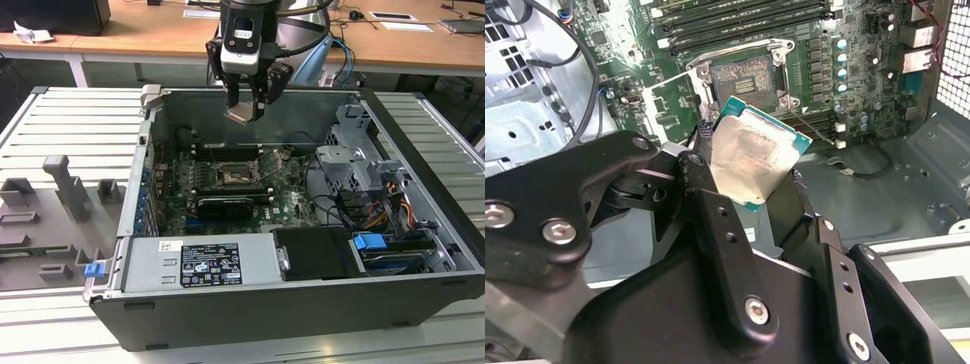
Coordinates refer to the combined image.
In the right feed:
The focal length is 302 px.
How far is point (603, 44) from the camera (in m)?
0.276
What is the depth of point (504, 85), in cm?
26.2
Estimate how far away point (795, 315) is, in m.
0.074
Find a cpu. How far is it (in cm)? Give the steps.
Position in the image: (752, 161)
Edges: (713, 135), (784, 176)
Size in the image = √((784 - 713)² + (176 - 135)²) = 82 px
Physical size ≈ 4.1 cm
Depth = focal length × physical size / size in the image = 302 × 4.1 / 82 = 15.1 cm
